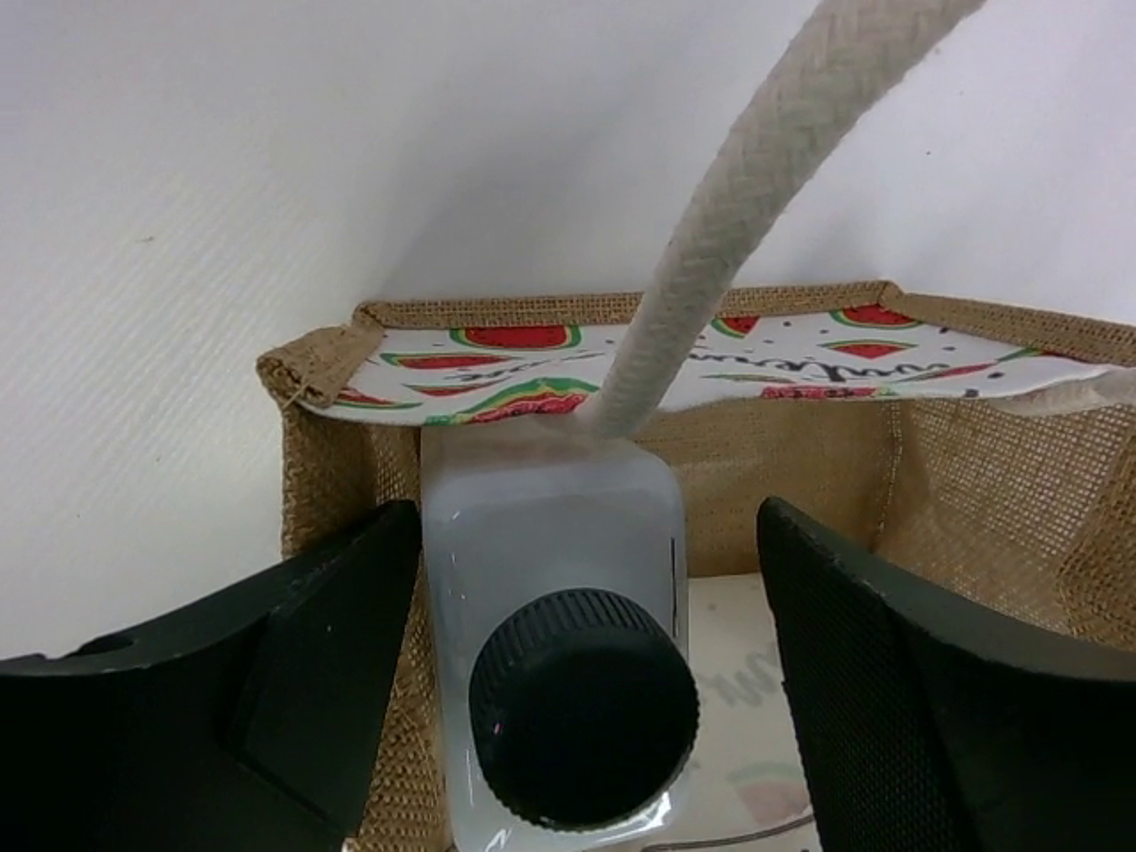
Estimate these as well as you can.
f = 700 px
How far does the camera sit from the white bottle in mm? Tell me briefly.
Maybe 121 millimeters.
What's the camera depth reading for the canvas bag in mm? Tell me briefly.
I'd say 211 millimeters.
Is the breadth of the dark round cap smaller than 63 millimeters?
yes
How far off is the dark round cap from whoever took this picture in mm? Tell me briefly.
Around 105 millimeters.
